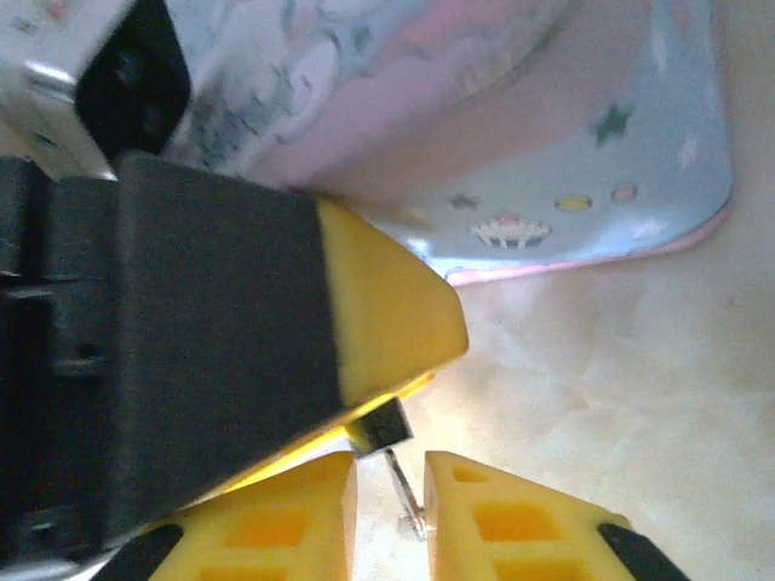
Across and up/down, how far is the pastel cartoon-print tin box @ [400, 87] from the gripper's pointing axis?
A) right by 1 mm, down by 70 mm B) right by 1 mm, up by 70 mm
B) right by 1 mm, up by 70 mm
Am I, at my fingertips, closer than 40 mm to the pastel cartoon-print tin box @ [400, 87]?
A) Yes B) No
B) No
